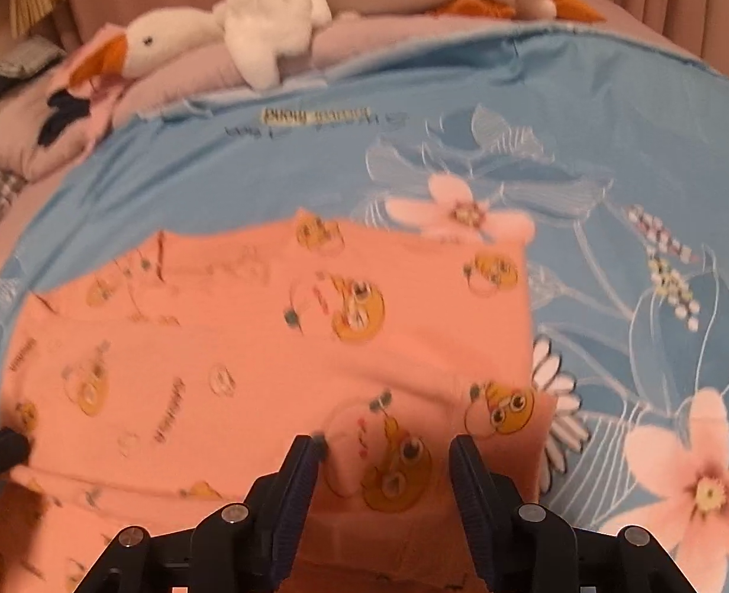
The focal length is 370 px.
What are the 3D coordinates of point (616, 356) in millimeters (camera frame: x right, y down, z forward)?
(117, 24, 139)

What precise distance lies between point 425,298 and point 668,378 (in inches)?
4.99

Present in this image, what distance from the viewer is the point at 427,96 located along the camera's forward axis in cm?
33.7

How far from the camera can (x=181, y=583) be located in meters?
0.057

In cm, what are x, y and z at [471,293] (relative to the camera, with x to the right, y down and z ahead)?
(4.9, -0.2, 16.2)

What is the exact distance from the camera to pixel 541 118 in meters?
0.292

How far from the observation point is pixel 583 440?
12.0cm

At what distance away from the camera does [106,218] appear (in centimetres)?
29.2

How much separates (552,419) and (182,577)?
141 mm

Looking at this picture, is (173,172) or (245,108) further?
(245,108)

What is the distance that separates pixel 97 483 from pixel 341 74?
444 mm

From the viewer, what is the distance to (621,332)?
5.75 inches

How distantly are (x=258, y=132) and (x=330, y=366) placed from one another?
0.281m

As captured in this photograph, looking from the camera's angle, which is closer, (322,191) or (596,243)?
(596,243)

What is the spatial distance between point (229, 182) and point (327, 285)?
0.165 meters

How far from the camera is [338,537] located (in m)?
0.107

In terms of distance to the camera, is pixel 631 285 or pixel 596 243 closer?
pixel 631 285

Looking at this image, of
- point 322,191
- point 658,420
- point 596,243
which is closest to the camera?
point 658,420

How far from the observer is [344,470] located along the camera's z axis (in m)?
0.123

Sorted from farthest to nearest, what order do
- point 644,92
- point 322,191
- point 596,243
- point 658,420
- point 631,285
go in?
1. point 644,92
2. point 322,191
3. point 596,243
4. point 631,285
5. point 658,420

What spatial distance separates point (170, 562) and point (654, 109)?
520 millimetres

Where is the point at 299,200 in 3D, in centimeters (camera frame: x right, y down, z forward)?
(-4.5, -6.7, 24.7)

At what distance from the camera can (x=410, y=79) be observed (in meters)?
0.358
